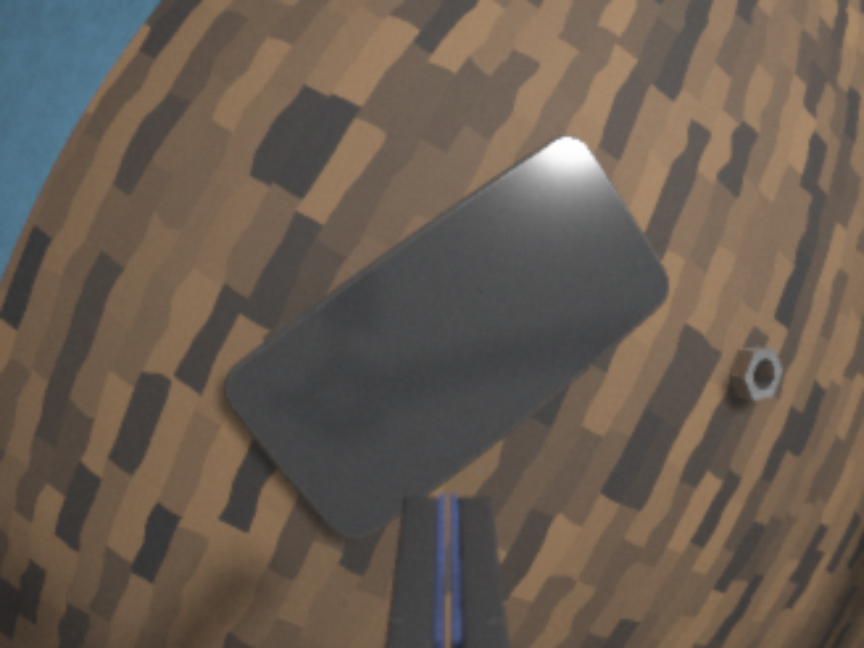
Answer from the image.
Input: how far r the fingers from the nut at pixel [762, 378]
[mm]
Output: 162 mm from the fingertips.
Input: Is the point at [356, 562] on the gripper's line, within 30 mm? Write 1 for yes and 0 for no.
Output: 0
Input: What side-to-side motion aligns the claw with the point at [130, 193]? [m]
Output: Just about 0.103 m left.
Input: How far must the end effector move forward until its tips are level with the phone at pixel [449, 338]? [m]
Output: Roughly 0.076 m.
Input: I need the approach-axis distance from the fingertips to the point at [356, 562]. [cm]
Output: About 6.0 cm, forward only.
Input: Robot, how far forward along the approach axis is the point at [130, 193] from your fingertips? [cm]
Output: 7.7 cm along the approach axis.
